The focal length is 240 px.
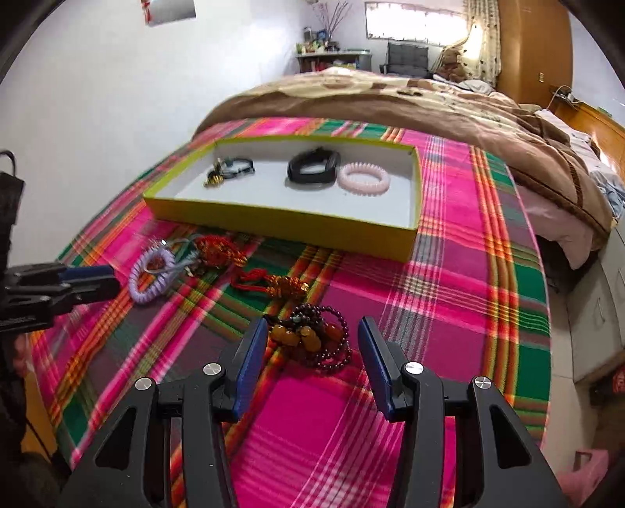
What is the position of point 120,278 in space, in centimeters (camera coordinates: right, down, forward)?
(-19.0, 1.6, 18.5)

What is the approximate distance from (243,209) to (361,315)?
115 millimetres

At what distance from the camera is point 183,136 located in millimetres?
1322

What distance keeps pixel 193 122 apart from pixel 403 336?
5.941 feet

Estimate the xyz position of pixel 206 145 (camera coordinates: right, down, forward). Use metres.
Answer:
(-0.150, -0.168, 0.296)

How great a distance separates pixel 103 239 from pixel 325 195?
11.75 inches

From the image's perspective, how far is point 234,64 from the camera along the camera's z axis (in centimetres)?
137.5

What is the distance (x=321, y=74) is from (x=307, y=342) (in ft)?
4.721

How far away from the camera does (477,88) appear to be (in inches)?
56.60

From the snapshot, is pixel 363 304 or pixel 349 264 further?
pixel 349 264

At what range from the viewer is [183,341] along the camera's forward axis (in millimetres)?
140

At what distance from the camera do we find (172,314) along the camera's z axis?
15.5 centimetres

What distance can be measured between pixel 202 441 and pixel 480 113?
118.8 centimetres

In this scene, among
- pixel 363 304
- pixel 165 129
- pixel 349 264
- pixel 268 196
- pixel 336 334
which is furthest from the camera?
pixel 165 129

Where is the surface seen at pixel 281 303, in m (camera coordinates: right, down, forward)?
(-0.019, 0.027, 0.154)

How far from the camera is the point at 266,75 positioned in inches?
68.04

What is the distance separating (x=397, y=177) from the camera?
238 mm

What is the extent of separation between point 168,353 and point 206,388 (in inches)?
3.74

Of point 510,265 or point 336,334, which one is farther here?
point 510,265

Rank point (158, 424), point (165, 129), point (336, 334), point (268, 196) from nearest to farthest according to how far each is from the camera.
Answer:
point (158, 424)
point (336, 334)
point (268, 196)
point (165, 129)

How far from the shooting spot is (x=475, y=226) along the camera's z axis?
0.182 metres

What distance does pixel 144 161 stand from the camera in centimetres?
113.5

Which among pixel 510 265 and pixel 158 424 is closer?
pixel 158 424
